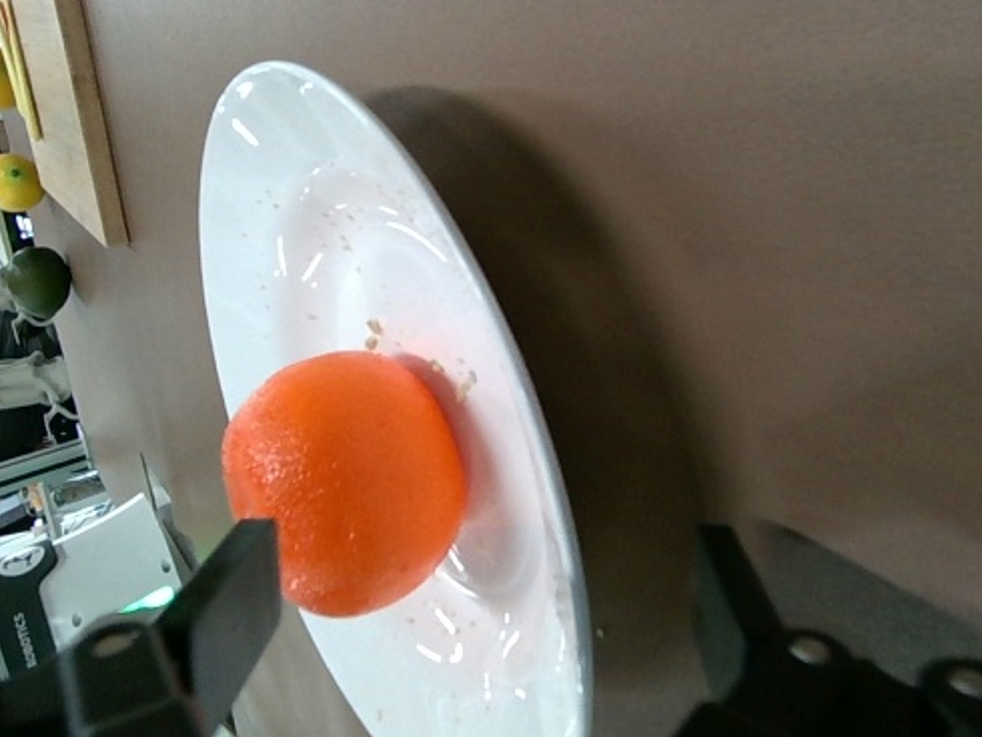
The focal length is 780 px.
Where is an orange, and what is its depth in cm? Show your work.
Pixel: (347, 483)
Edges: (300, 362), (403, 597)
Span in the image = sqrt((403 - 300)^2 + (597 - 362)^2) = 257 px
True span ≈ 7.1 cm
Distance = focal length * true span / span in the image = 780 * 7.1 / 257 = 21.5 cm
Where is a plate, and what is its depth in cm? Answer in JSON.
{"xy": [297, 223], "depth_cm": 26.3}
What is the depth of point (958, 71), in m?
0.11
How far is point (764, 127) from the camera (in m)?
0.13
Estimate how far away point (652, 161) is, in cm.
15.4
